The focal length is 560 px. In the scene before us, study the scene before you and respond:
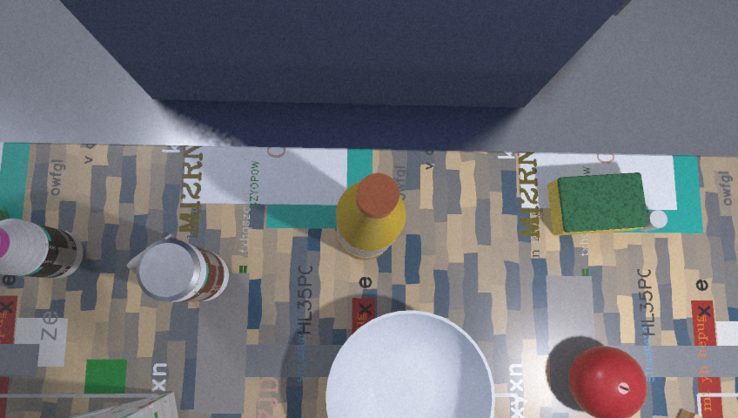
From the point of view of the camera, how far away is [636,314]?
2.028 ft

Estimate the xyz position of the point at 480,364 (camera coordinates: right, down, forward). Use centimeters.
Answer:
(11.0, 15.3, 55.5)

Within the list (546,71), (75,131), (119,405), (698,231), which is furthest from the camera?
(75,131)

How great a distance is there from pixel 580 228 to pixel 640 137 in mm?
1058

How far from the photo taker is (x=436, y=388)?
1.940 feet

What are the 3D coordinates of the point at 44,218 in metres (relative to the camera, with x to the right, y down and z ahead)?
(-0.348, 0.010, 0.604)

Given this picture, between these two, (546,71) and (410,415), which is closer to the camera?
(410,415)

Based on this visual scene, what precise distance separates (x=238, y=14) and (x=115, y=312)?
626 millimetres

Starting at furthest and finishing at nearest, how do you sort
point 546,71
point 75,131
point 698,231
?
point 75,131 > point 546,71 > point 698,231

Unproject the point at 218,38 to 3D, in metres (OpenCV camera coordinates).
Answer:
(-0.298, -0.336, 1.111)

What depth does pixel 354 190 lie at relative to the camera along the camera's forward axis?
1.514 feet

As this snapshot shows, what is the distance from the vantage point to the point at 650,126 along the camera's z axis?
150.6 cm

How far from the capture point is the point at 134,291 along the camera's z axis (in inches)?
23.47

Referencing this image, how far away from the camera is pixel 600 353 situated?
56.0cm

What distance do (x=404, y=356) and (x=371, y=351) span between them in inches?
1.45

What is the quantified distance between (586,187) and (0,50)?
150.8 cm

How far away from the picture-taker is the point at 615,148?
149.1cm

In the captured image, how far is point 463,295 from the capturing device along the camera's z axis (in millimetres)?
612

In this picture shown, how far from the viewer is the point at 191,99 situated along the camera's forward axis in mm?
1453

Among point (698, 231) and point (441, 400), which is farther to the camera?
point (698, 231)

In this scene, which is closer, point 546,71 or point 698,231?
point 698,231

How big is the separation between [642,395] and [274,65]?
38.38 inches

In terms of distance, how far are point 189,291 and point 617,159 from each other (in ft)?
1.59
